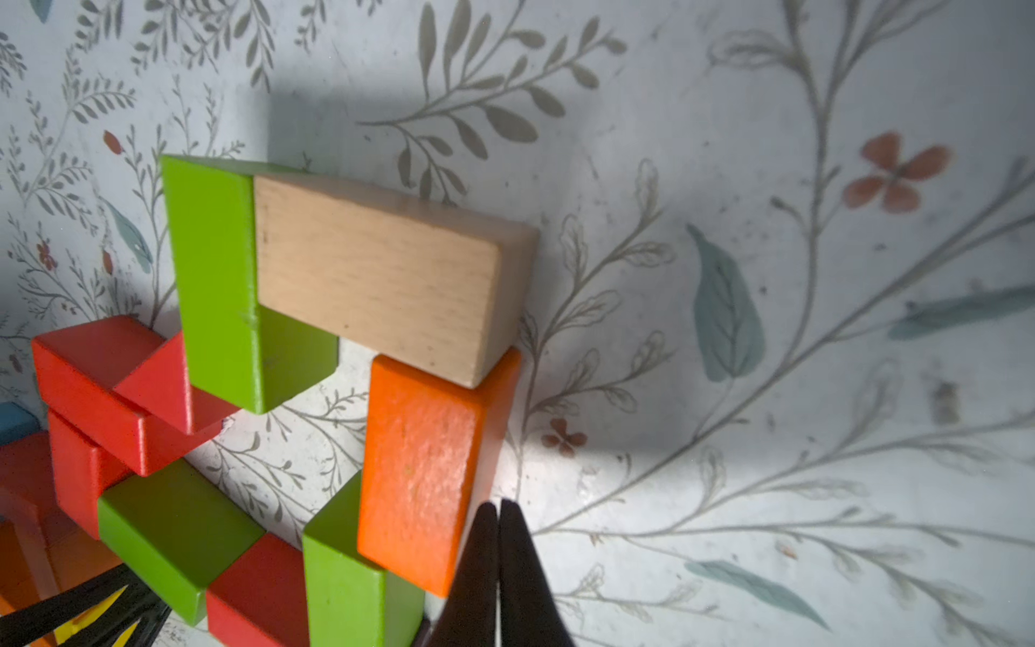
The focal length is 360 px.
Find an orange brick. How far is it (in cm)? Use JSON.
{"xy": [420, 475], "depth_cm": 8.9}
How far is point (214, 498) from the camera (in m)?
0.172
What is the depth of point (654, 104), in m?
0.076
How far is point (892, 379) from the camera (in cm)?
7.5
